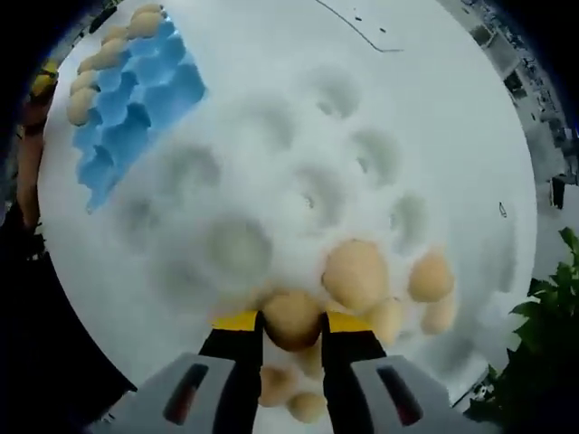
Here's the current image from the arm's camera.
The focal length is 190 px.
**Question:** Compute the depth of the spot at pixel (361, 147) in camera coordinates. Measure in millimetres. Use a full sentence.
**Answer:** The distance from the camera to the spot at pixel (361, 147) is 119mm.

**Question:** The spot at pixel (417, 282) — depth, in millimetres? Use a full sentence.
**Answer:** The camera is separated from the spot at pixel (417, 282) by 118mm.

**Question:** The spot at pixel (204, 221) is less than 60mm from camera, true?
**Answer:** no

